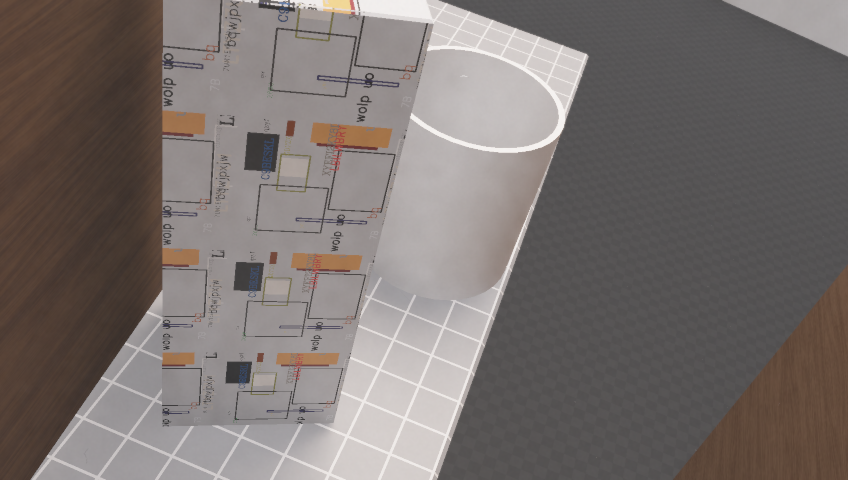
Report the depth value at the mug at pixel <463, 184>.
36.5 centimeters
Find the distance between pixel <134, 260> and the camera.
33.6 centimeters
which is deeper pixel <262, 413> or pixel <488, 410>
Pixel <488, 410>
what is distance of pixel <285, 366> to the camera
31.6 centimeters
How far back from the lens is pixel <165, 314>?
28.5 centimeters
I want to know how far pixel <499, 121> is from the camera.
43.3 centimeters
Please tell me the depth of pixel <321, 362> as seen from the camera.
31.8 centimeters
